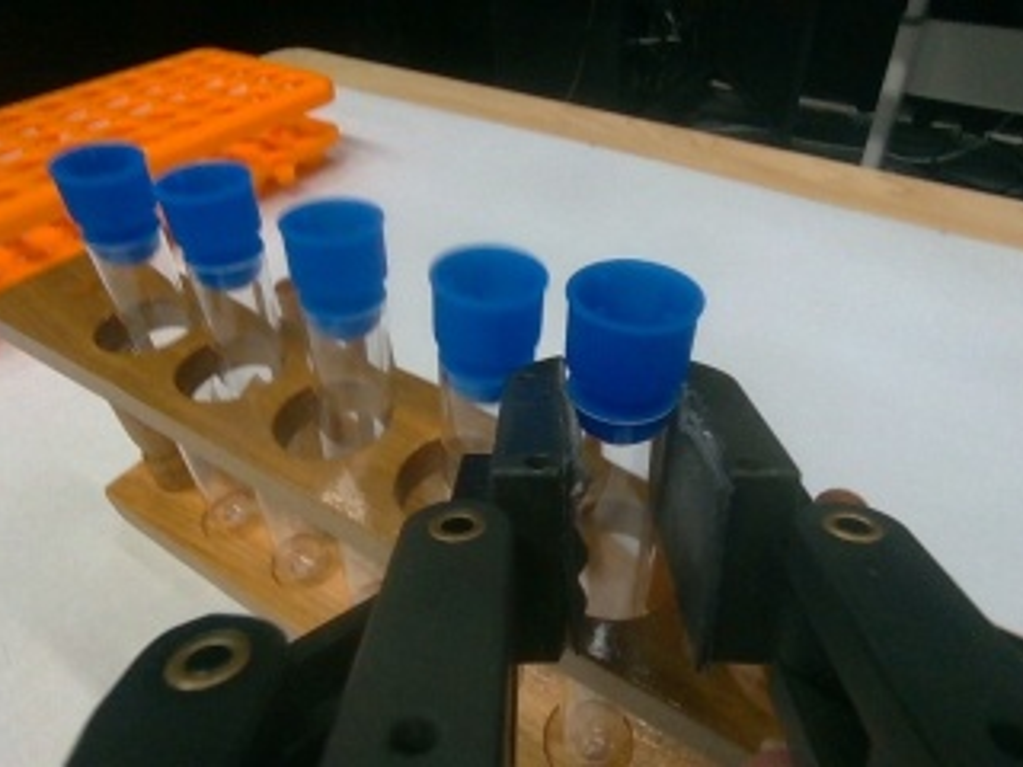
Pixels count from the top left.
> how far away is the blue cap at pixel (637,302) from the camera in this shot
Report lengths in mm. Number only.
75
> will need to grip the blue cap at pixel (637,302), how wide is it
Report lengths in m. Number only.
0.012
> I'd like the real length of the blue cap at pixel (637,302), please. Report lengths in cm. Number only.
1.9
